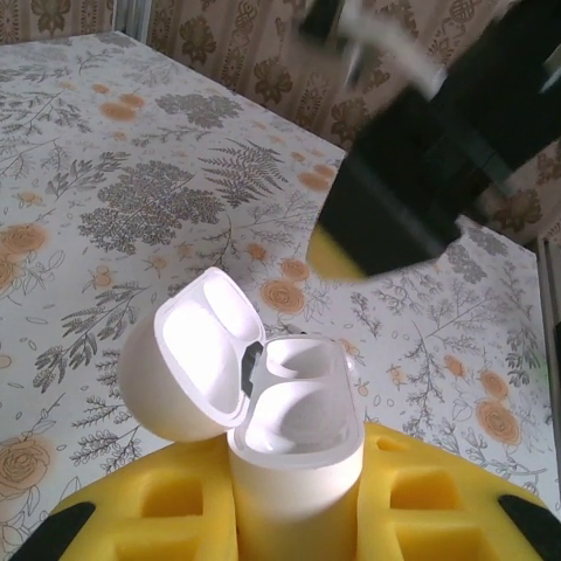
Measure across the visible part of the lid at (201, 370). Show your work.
Physical size ≈ 2.1 cm
Opposite edges: (157, 312), (240, 422)
Size in the image = sqrt((240 - 157)^2 + (422 - 312)^2) = 138 px
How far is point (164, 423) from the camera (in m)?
0.06
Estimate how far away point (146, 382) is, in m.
0.06
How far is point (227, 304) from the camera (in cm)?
10.1
